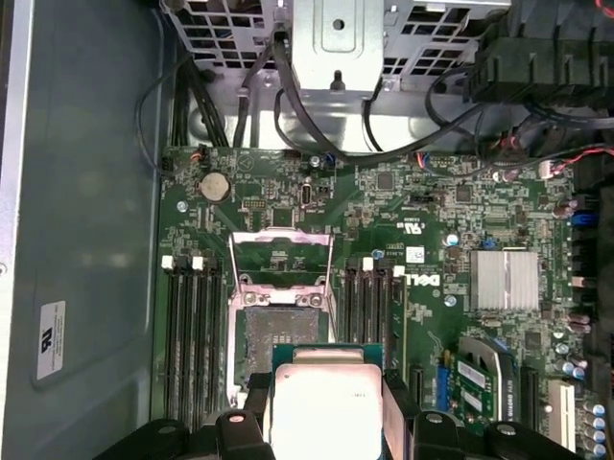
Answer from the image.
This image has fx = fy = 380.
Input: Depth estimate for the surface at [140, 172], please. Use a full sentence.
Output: The surface at [140, 172] sits 24.6 centimeters from the camera.
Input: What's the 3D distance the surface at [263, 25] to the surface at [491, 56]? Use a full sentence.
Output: Measured in 3D, the distance from the surface at [263, 25] to the surface at [491, 56] is 13.4 centimeters.
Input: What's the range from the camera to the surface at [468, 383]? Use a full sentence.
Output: The photo places the surface at [468, 383] at a depth of 22.9 centimeters.
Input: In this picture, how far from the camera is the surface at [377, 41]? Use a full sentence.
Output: Seen from the camera, the surface at [377, 41] lies at a depth of 20.0 centimeters.
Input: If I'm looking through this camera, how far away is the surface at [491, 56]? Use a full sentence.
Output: The camera depth at the surface at [491, 56] is 20.8 centimeters.
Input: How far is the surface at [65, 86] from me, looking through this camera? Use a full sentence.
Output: Along the camera's viewing axis, the surface at [65, 86] is 16.2 centimeters out.
